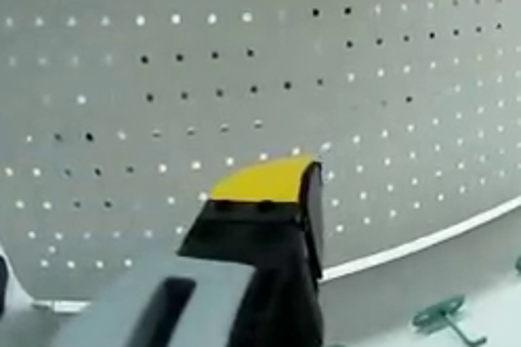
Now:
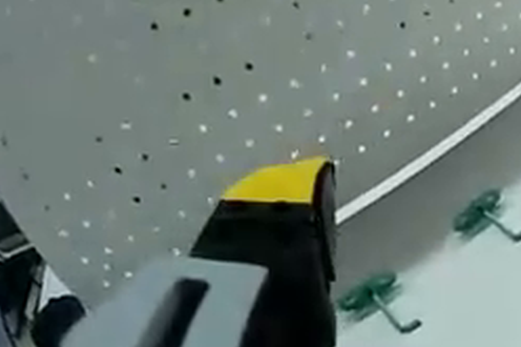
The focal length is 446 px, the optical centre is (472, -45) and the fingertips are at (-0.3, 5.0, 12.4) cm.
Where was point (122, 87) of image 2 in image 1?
[116, 95]
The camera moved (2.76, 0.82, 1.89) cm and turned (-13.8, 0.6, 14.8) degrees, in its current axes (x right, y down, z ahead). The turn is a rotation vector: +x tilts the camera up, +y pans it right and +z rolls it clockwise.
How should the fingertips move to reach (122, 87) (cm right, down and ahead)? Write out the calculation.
In image 1: (116, 95)
Lens distortion: too large to triangulate
Depth by eye ≈ 21.4 cm
Right of the camera ≈ -22.8 cm
Down from the camera ≈ 8.6 cm
From the fingertips = (right, down, depth) - fingertips = (-22.8, 8.6, 21.4) - (-0.3, 5.0, 12.4) = (-22.5, 3.6, 9.0) cm
Between the fingers? no
